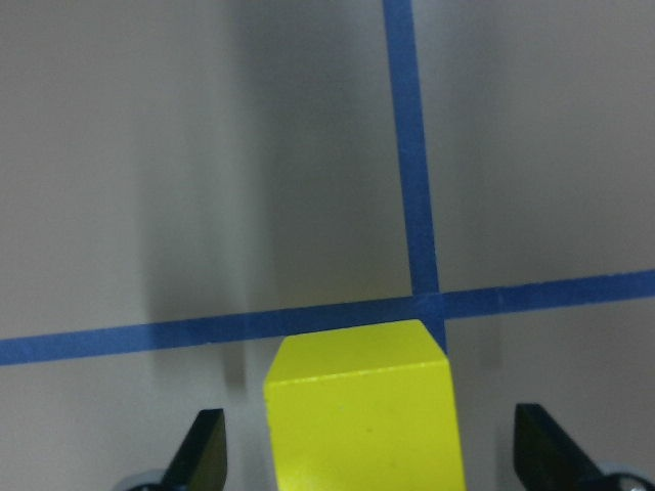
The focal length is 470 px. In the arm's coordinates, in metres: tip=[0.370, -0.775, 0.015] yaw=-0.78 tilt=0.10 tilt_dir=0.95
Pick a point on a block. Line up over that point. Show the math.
Block: at (359, 409)
Going straight down, the gripper lands at: (367, 417)
Error right in the image ≈ -0.004 m
Error up in the image ≈ 0.016 m
Image right, in the arm's axes = (cos(yaw), sin(yaw)) = (cos(-0.78), sin(-0.78)) = (0.711, -0.703)
Image up, in the arm's axes = (-sin(yaw), cos(yaw)) = (0.703, 0.711)
Move = error right × image right + error up × image up = -0.004 × (0.711, -0.703) + 0.016 × (0.703, 0.711) = (0.008, 0.014) m
New position = tip + move = (0.370, -0.775) + (0.008, 0.014) = (0.378, -0.761) m
Distance to move = √(0.008² + 0.014²) = 0.016 m
Already lined up (within 0.02 m)? 0.016 < 0.02, so yes
